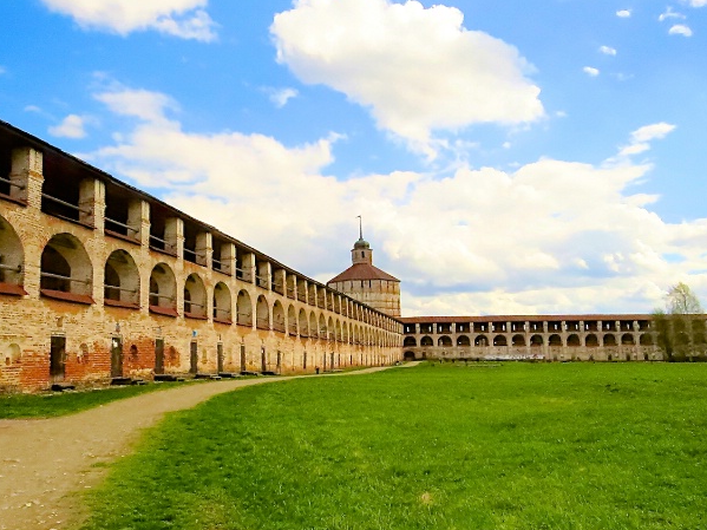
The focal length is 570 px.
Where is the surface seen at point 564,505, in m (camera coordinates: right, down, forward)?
(2.76, 3.15, 7.34)

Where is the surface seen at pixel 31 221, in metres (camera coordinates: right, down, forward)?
(-12.01, -1.62, 21.39)

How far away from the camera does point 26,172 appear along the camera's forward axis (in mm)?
21446

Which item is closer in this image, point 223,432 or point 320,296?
point 223,432

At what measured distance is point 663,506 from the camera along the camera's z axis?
7169mm

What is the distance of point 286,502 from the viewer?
8.09m

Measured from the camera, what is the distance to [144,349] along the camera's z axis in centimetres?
2760

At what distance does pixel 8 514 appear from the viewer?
7.06 m

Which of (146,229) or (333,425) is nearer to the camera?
(333,425)

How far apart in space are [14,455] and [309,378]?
75.8ft

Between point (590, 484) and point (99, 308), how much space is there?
21956 millimetres

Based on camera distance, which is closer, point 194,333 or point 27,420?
point 27,420

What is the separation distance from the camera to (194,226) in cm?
3452

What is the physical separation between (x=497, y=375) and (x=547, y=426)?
1849cm

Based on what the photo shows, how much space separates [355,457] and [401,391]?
1151 centimetres

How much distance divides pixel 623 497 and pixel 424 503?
105 inches

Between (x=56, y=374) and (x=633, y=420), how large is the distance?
66.8ft

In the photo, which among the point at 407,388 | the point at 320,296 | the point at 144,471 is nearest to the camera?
the point at 144,471

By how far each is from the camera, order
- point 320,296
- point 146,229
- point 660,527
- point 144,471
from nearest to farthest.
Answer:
point 660,527 < point 144,471 < point 146,229 < point 320,296

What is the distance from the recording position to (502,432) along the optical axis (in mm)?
11982

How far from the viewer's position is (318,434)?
494 inches

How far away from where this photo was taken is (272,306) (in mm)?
44436

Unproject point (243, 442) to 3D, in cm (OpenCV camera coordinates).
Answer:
(-229, 370, 1188)
